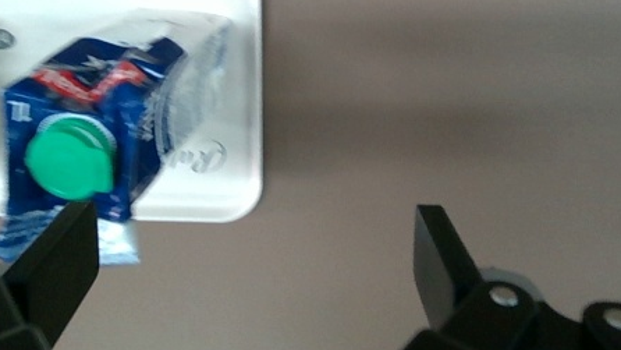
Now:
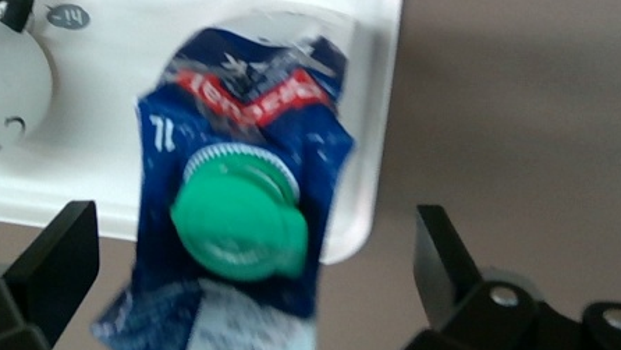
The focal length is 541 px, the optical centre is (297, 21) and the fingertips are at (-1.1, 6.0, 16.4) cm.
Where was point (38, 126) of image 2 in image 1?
out of view
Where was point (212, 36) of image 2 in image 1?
[83, 44]
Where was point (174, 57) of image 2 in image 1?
[45, 62]
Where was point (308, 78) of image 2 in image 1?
[131, 66]
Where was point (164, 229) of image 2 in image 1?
[25, 174]
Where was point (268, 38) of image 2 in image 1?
[126, 41]
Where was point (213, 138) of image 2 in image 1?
[53, 111]
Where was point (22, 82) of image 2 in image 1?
out of view
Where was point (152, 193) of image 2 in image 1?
[16, 151]
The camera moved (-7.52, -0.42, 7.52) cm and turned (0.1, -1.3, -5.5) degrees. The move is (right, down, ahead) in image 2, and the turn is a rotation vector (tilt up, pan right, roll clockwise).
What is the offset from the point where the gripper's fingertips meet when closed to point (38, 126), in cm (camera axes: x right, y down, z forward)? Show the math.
Match in image 1: out of view, so can't triangulate
Estimated depth ≈ 34.0 cm
Right of the camera = (x − centre x) × depth / focal length = (38 − 297) × 34.0 / 541 = -16.3 cm
Down from the camera = (y − centre y) × depth / focal length = (126 − 21) × 34.0 / 541 = 6.6 cm
From the fingertips = (right, down, depth) − fingertips = (-16.3, 6.6, 34.0) − (-1.1, 6.0, 16.4) = (-15.2, 0.6, 17.6) cm
Between the fingers? no
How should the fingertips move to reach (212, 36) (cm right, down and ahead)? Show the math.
Match in image 1: (83, 44)
Lens distortion: small
Corrected for the turn = (83, 44) rotated by (-0.1, 1.3, 5.5) degrees = (96, 25)
Disparity in x = 96 − 212 = -116 px
Pixels from centre = 96 − 297 = -201 px
Depth = (focal length × move right − pixels from centre × move ahead) / disparity = (541 × (-7.52) − (-201) × 7.52) / (-116) = (-4068.32 − (-1511.52)) / (-116) = -2556.8 / (-116) = 22.0 cm
Right of the camera = (x − centre x) × depth / focal length = (212 − 297) × 22.0 / 541 = -3.5 cm
Down from the camera = (y − centre y) × depth / focal length = (36 − 21) × 22.0 / 541 = 0.6 cm
From the fingertips = (right, down, depth) − fingertips = (-3.5, 0.6, 22.0) − (-1.1, 6.0, 16.4) = (-2.4, -5.4, 5.6) cm
Between the fingers? no
